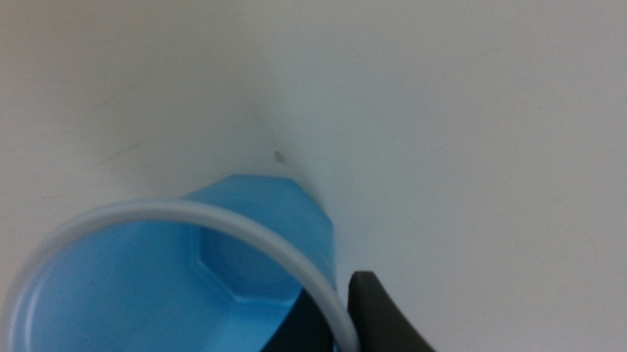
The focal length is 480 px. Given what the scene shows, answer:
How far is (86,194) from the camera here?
0.18m

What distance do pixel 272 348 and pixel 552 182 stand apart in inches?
5.04

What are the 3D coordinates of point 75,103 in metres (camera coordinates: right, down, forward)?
(-0.087, -0.026, 0.176)

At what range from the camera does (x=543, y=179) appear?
0.549ft

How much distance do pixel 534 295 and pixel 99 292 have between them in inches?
6.01

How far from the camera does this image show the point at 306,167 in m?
0.17

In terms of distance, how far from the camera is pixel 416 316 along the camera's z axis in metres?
0.18

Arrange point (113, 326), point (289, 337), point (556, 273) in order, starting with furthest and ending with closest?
point (556, 273) → point (113, 326) → point (289, 337)

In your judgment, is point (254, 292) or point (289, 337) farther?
point (254, 292)

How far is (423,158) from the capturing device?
169 mm

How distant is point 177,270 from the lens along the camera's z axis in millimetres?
172

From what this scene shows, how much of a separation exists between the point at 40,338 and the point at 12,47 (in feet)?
0.34

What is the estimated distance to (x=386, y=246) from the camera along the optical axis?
0.18 m

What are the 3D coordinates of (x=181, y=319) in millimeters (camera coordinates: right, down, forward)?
(-46, 50, 165)

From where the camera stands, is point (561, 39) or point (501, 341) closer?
point (561, 39)

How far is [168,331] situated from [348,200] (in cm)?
7.7

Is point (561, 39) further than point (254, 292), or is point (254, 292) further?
point (254, 292)

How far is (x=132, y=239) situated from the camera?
0.542ft

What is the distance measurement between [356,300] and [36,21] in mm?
152

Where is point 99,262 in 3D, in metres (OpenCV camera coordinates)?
(-0.071, 0.029, 0.159)

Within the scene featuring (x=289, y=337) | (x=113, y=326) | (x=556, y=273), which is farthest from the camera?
(x=556, y=273)

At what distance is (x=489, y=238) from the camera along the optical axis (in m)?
0.17

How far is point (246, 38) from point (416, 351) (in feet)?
0.40
